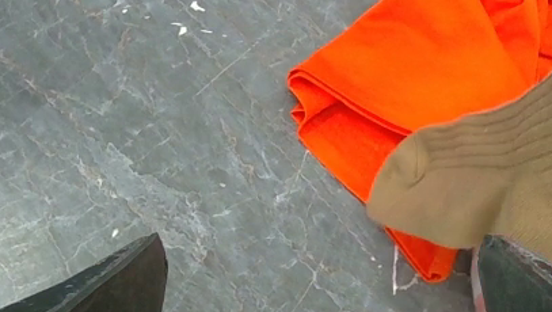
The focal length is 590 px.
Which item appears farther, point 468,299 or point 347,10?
point 347,10

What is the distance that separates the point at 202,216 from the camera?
0.38 meters

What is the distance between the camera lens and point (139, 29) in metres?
0.43

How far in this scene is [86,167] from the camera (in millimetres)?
380

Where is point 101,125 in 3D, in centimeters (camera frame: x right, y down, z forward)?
(-11.2, -1.9, 39.3)

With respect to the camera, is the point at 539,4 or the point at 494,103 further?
the point at 539,4

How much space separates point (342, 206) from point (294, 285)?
0.07 m

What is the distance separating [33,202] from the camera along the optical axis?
363 millimetres

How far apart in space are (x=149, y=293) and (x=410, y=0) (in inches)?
14.66

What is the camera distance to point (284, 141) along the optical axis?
0.42 metres

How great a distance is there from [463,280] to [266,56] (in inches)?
8.64

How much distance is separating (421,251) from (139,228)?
189mm

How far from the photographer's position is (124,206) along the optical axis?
0.38 metres

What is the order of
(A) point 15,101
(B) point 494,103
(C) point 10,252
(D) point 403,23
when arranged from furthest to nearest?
(D) point 403,23, (B) point 494,103, (A) point 15,101, (C) point 10,252

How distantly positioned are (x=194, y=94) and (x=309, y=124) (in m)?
0.08

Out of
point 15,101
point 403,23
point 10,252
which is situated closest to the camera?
point 10,252

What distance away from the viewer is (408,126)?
0.42m

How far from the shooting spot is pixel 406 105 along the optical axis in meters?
0.42

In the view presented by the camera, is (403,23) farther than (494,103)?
Yes

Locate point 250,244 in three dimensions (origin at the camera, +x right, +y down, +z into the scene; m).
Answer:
(-0.016, 0.058, 0.383)

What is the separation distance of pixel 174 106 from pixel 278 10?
12.2cm

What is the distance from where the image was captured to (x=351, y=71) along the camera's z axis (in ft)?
1.43

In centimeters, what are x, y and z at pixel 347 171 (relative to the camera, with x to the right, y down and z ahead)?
(5.2, 1.1, 41.6)
